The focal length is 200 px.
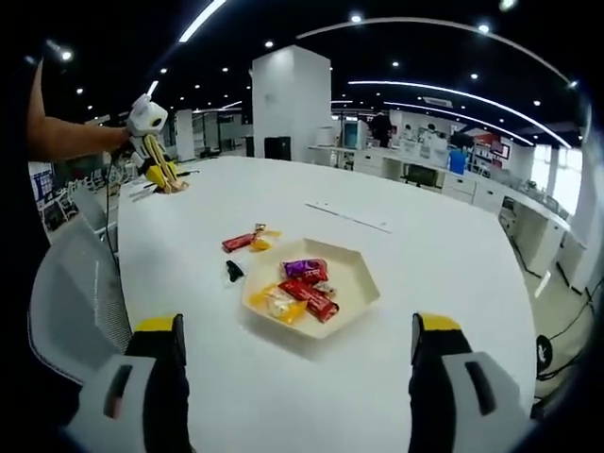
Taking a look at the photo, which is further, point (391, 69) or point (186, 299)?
point (391, 69)

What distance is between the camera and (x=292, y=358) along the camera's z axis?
8.18 inches

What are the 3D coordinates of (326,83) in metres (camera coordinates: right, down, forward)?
(0.499, -2.662, 2.911)

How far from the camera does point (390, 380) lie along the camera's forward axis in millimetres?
167

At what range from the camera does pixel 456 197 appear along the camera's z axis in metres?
1.656

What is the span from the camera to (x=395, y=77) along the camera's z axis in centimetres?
339.2

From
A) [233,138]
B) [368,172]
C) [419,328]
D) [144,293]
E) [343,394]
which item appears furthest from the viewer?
[233,138]

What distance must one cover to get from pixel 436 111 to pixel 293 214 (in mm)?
7117

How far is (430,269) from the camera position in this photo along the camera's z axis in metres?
0.345

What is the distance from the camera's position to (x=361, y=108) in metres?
5.252

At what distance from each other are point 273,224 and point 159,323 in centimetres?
45.2

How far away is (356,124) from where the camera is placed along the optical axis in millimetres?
2140

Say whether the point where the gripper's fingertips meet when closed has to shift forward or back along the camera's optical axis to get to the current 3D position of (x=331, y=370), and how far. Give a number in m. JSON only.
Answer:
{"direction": "forward", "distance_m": 0.064}

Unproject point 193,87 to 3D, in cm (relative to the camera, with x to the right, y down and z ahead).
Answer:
(-285.1, -385.1, 382.0)

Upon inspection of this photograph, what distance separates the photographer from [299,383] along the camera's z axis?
176 mm

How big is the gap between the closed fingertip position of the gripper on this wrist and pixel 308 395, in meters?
0.134

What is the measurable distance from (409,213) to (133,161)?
76.4 centimetres

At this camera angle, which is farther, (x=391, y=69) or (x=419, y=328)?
(x=391, y=69)

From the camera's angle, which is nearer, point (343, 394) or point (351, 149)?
point (343, 394)

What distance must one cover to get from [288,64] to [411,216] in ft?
10.337

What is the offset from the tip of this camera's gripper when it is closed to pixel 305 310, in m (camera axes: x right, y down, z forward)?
(-0.002, 0.062, 0.142)

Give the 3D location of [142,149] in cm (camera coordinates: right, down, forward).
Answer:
(-30.5, -15.4, 27.5)

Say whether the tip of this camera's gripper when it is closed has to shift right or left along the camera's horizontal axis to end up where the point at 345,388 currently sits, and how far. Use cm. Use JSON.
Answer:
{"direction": "right", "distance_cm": 4.2}

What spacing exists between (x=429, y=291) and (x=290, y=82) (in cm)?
323.9

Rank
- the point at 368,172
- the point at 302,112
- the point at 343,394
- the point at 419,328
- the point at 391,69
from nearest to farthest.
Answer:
the point at 419,328
the point at 343,394
the point at 368,172
the point at 302,112
the point at 391,69

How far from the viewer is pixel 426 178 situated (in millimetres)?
2672

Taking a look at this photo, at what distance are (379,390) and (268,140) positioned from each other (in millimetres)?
3203
